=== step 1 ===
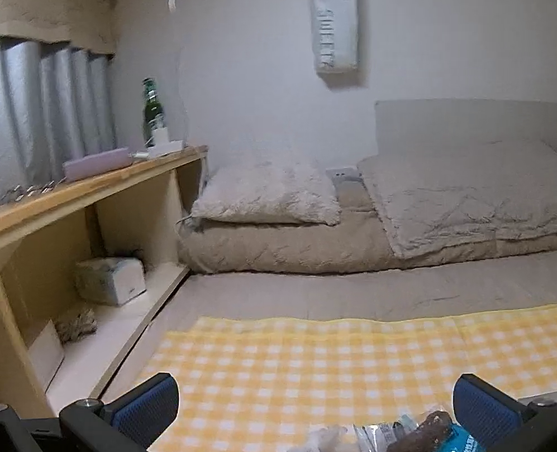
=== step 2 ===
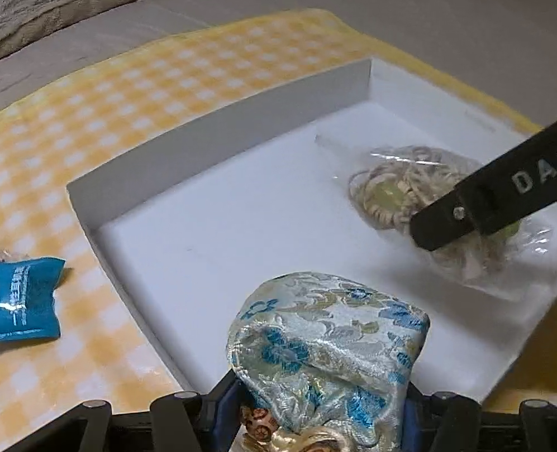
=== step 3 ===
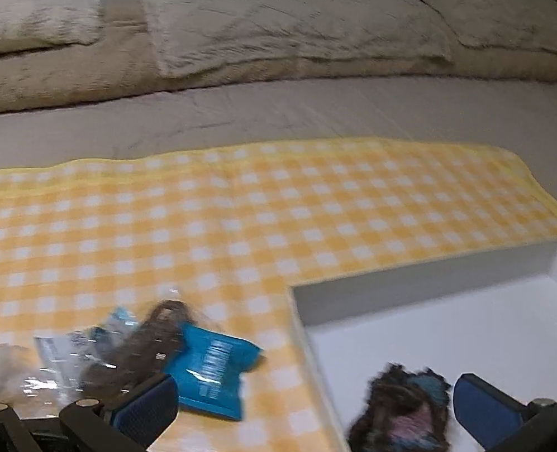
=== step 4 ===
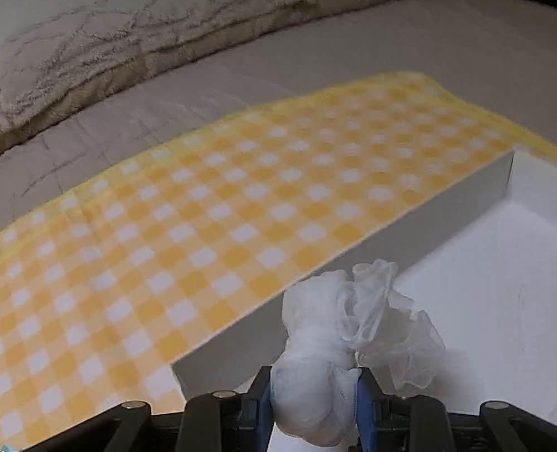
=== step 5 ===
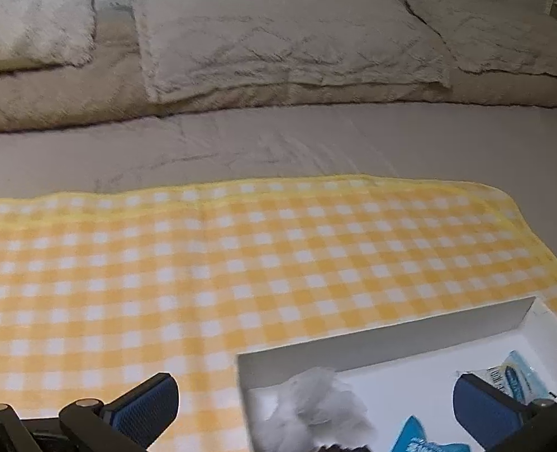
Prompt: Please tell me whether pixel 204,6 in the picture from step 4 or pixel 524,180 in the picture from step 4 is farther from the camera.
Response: The more distant is pixel 204,6 in the picture from step 4.

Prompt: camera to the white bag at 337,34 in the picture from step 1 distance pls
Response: It's roughly 115.7 centimeters from the lens.

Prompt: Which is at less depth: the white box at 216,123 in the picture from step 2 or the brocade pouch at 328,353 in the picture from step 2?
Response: That's the brocade pouch.

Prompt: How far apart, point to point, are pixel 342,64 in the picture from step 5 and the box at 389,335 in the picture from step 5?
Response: That's roughly 68.0 centimeters.

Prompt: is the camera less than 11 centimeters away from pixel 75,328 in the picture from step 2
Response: No

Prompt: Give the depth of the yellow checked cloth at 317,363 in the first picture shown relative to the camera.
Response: Somewhere near 63.2 centimeters.

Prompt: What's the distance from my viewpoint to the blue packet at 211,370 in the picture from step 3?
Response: Around 27.8 centimeters.

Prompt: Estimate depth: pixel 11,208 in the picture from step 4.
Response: About 43.6 centimeters from the camera.

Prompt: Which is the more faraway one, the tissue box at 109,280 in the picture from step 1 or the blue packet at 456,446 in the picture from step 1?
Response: The tissue box is further.

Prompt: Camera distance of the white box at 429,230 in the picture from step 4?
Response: 28.1 centimeters.

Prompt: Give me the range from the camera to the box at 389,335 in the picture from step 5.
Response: 33.8 centimeters.

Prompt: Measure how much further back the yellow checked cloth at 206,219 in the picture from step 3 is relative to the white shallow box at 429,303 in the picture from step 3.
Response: Looks like 9.1 centimeters.

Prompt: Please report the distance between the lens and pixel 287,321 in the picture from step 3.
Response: Somewhere near 34.4 centimeters.

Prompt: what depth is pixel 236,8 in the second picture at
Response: 66.0 centimeters.

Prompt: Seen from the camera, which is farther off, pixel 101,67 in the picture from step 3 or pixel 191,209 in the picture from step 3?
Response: My answer is pixel 101,67 in the picture from step 3.

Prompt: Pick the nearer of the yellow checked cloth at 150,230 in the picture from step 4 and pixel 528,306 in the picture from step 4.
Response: Pixel 528,306 in the picture from step 4.

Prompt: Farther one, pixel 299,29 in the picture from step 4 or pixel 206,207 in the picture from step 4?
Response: I'd go with pixel 299,29 in the picture from step 4.

